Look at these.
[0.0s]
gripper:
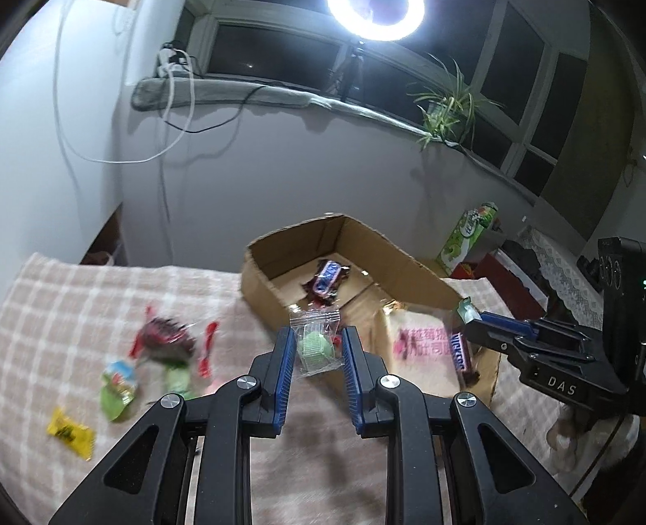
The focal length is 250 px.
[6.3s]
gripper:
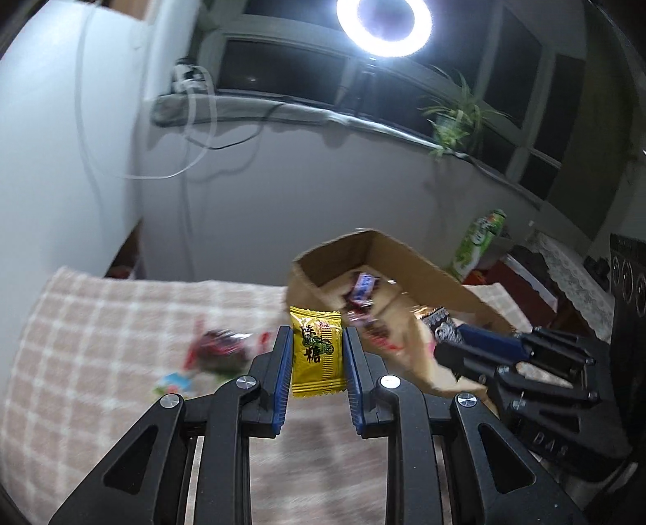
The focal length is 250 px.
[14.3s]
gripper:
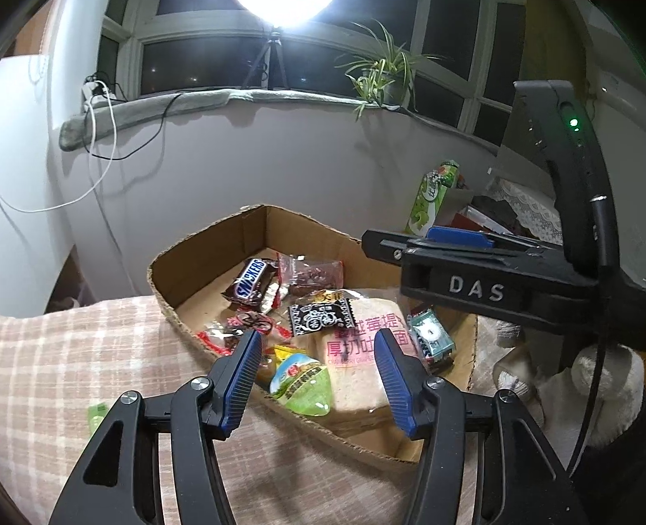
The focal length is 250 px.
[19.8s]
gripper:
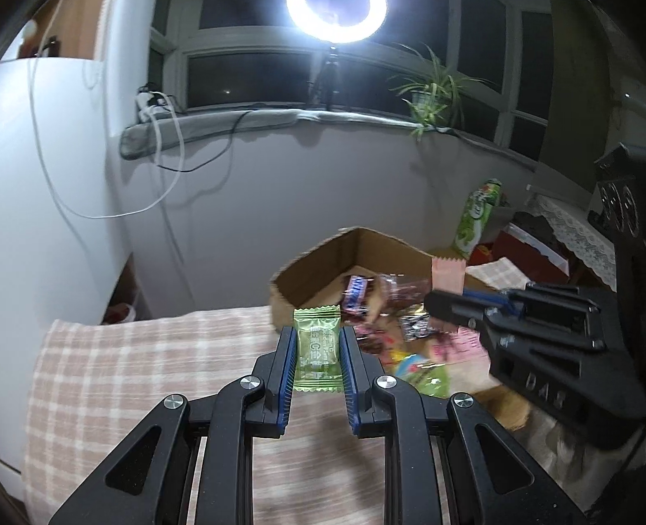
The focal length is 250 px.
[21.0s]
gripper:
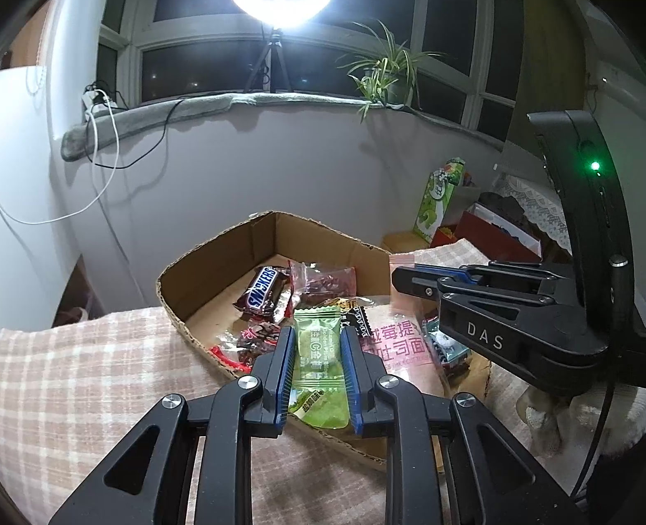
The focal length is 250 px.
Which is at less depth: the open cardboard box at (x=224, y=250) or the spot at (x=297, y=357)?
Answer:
The spot at (x=297, y=357)
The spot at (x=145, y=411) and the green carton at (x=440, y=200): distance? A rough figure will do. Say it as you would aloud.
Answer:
Nine hundred ten millimetres
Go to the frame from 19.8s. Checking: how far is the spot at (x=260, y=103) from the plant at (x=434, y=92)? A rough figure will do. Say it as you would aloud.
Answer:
Nine hundred fourteen millimetres
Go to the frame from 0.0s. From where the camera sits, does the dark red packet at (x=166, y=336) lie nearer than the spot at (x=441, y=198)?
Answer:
Yes
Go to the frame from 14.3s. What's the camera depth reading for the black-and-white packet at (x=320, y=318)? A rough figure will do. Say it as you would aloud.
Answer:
One hundred eighty-nine millimetres
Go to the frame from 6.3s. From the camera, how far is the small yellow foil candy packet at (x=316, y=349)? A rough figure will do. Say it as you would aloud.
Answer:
One hundred fifteen millimetres
